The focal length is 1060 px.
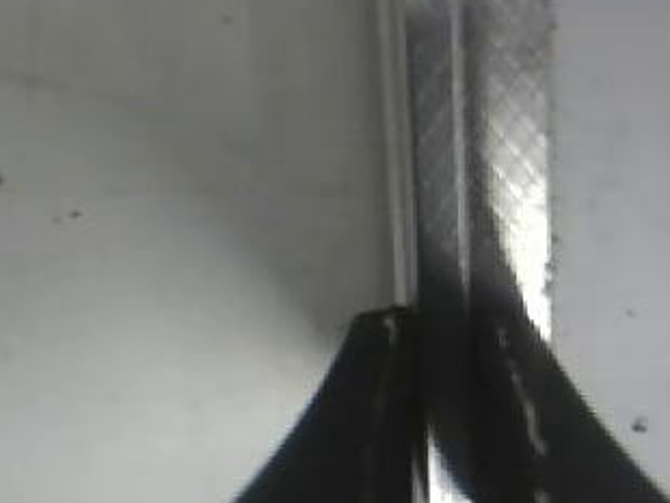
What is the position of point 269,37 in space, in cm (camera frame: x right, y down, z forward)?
(-0.7, -2.2, 10.8)

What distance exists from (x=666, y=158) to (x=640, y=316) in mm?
20

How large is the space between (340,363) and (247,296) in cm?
2.0

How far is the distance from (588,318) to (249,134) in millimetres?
46

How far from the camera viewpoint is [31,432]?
0.417ft

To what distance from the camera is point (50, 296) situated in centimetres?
11.9

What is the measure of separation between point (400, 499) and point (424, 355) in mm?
27

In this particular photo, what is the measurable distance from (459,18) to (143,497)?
0.230 feet

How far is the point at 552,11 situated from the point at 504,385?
0.126 feet

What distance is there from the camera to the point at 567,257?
0.122 metres

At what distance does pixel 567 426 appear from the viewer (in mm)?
93

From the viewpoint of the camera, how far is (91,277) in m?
0.118

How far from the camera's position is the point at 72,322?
4.76 inches

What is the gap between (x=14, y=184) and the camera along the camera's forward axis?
0.112 meters

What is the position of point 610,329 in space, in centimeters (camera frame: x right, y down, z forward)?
(3.3, 0.9, 12.7)

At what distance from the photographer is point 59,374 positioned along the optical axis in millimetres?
124

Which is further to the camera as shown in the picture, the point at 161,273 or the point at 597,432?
the point at 161,273

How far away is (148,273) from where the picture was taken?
0.119m

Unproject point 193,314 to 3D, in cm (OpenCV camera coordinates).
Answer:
(-1.6, 0.7, 12.2)
